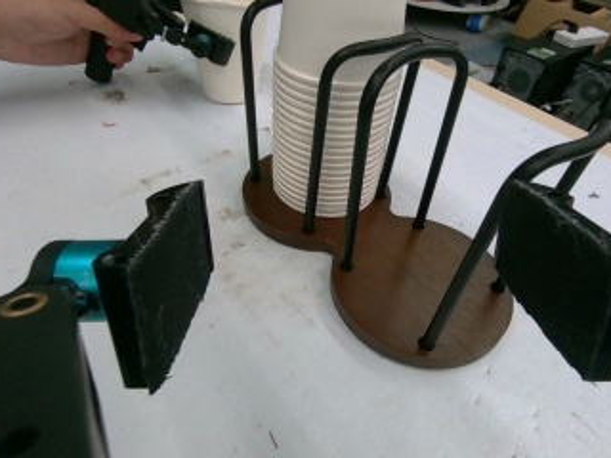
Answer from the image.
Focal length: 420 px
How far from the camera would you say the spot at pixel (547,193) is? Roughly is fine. 9 cm
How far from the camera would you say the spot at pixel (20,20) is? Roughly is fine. 32 cm
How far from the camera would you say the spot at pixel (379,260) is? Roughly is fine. 25 cm
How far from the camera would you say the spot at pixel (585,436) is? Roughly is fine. 19 cm
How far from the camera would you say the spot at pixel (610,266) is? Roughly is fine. 7 cm
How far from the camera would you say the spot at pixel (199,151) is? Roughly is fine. 34 cm
